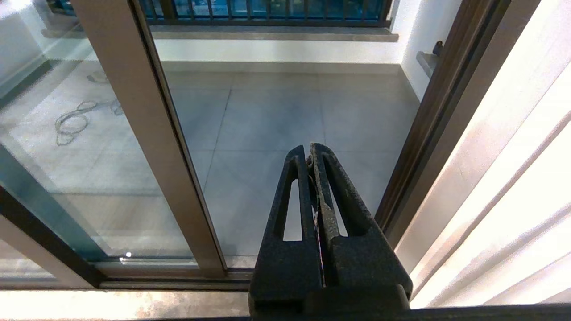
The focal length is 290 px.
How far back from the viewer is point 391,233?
0.808 meters
